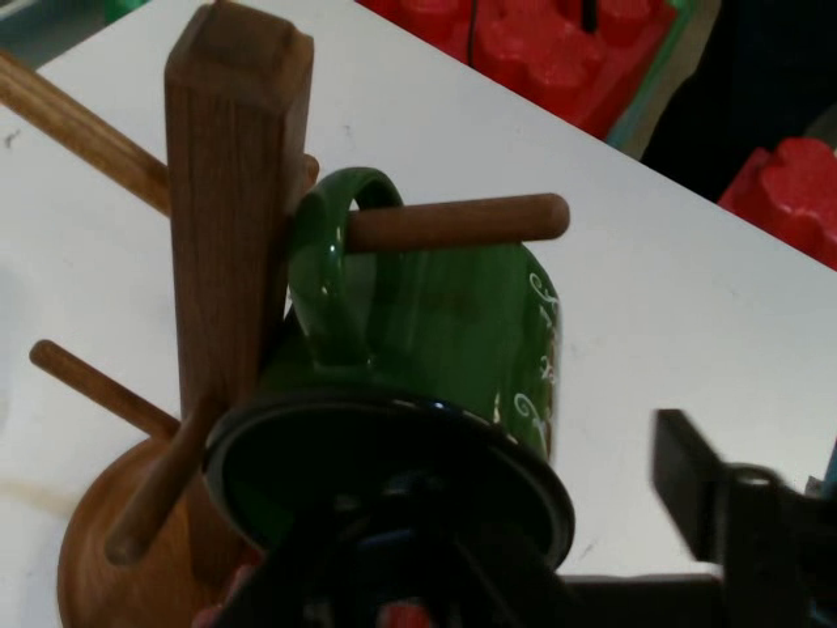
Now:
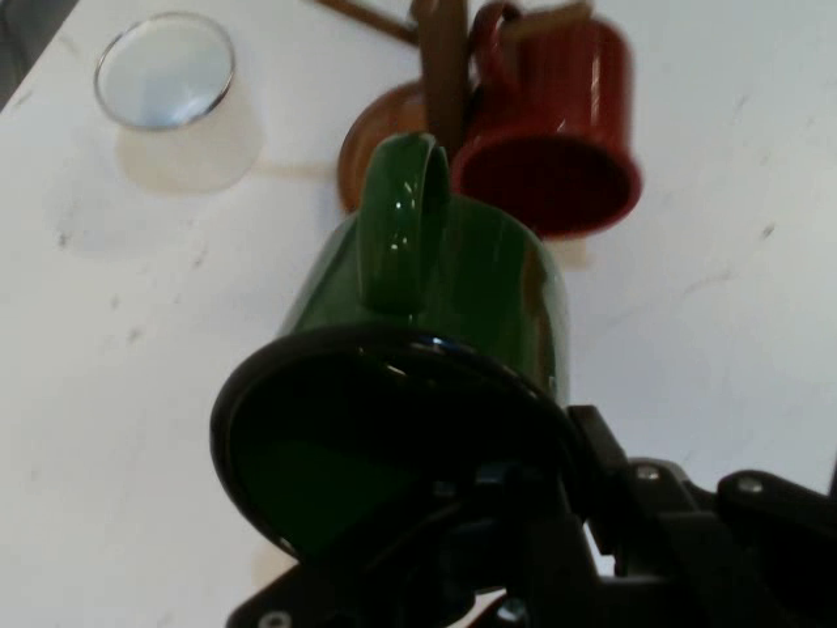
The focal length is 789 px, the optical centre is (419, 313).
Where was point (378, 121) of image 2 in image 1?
[151, 463]
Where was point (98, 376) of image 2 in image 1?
out of view
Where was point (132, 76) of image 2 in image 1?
out of view
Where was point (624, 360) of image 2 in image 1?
out of view
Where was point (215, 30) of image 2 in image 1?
out of view
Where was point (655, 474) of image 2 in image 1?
on the gripper
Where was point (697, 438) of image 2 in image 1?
out of view
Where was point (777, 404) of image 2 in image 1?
out of view
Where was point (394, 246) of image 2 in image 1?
moved
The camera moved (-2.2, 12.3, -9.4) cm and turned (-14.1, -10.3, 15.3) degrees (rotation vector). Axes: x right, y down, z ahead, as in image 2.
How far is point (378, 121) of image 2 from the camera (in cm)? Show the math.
Match in image 1: (151, 463)
Lens distortion: small
With the camera's turn undone = (151, 463) rotated by (14.1, 10.3, -15.3) degrees = (325, 310)
Shift in y = 310 - 121 = 189 px
Pixels from centre = 310 - 313 = -3 px
Depth = (focal length * move down - pixels from centre * move ahead) / shift = (789 * 12.3 - (-3) * (-9.4)) / 189 = (9704.7 - 28.2) / 189 = 9676.5 / 189 = 51.2 cm
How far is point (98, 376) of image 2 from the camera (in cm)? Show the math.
Match in image 1: out of view, so can't triangulate
Depth by eye ≈ 49.6 cm
